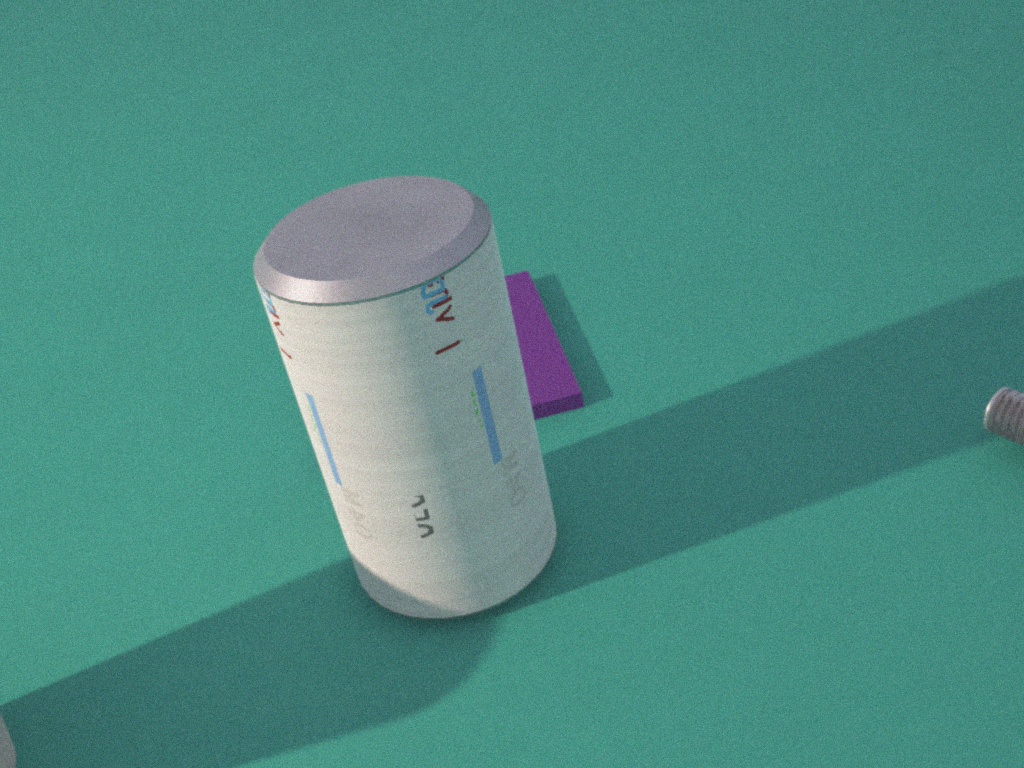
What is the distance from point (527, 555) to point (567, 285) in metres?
0.184

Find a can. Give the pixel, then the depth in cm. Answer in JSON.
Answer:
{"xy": [413, 391], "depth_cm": 31.6}

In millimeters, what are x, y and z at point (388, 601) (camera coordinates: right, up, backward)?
(-38, -67, -368)

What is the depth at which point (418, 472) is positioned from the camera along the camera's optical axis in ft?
1.086

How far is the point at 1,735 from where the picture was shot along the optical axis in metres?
0.344

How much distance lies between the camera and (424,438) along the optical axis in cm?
32.5

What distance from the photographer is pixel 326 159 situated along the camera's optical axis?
0.684 m

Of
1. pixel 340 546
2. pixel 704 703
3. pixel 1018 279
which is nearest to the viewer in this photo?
pixel 704 703

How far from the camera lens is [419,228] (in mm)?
317

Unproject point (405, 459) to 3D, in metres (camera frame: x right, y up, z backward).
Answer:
(-0.029, -0.021, -0.328)

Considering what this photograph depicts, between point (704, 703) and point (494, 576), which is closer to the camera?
point (704, 703)

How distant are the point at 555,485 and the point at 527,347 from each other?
7.9cm

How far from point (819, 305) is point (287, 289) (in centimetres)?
24.5

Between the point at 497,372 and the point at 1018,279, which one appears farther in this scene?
the point at 1018,279

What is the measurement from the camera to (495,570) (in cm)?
35.7

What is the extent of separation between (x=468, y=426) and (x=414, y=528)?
36mm

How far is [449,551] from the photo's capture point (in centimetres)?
34.8

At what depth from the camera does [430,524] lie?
1.121ft
